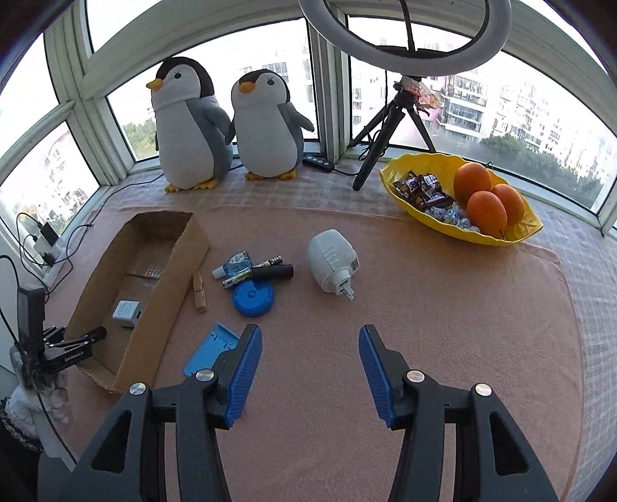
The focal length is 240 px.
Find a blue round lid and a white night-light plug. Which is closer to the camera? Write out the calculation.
Blue round lid: at (253, 298), depth: about 27.1 cm
White night-light plug: at (332, 266), depth: about 24.5 cm
Comparison: 24.5 < 27.1
Closer: white night-light plug
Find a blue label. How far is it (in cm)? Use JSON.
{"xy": [231, 264], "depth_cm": 30.0}
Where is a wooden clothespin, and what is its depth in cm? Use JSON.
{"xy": [199, 291], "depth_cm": 28.6}
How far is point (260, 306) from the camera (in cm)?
26.5
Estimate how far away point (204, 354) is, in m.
0.243
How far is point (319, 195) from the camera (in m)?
0.392
